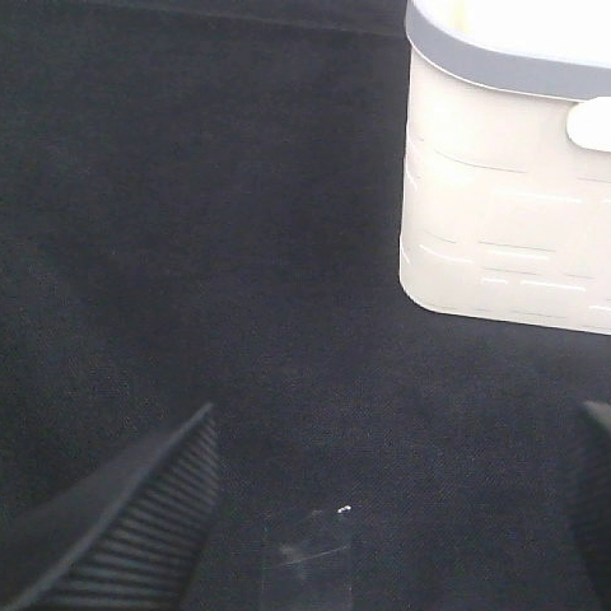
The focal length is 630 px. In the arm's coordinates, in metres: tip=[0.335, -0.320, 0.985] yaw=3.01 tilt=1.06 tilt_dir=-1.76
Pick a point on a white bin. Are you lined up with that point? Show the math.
White bin: at (584, 229)
Spot straight below the gripper: below the picture
Error right in the picture ≈ 0.125 m
Error up in the picture ≈ 0.192 m
Picture right, in the arm's axes = (cos(yaw), sin(yaw)) = (cos(3.01), sin(3.01)) = (-0.991, 0.131)
Picture up, in the arm's axes = (-sin(yaw), cos(yaw)) = (-0.131, -0.991)
Move = error right · picture right + error up · picture up = 0.125 · (-0.991, 0.131) + 0.192 · (-0.131, -0.991) = (-0.149, -0.174) m
Target = tip + move = (0.335, -0.320) + (-0.149, -0.174) = (0.186, -0.494) m
Length of the move = √((-0.149)² + (-0.174)²) = 0.229 m
Lined up (within 0.02 m)? 0.229 ≥ 0.02, so no
